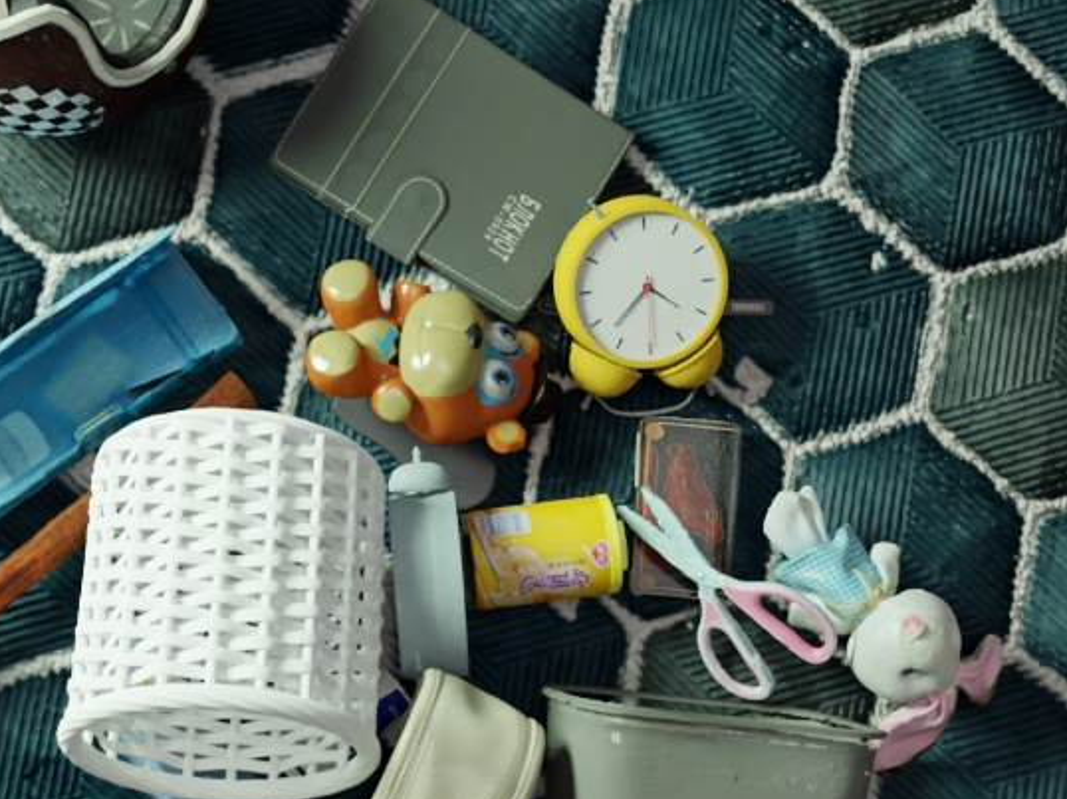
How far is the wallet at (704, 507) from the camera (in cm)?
124.7
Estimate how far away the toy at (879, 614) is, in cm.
120.9
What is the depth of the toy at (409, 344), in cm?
120.6
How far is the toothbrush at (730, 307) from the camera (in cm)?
126.6
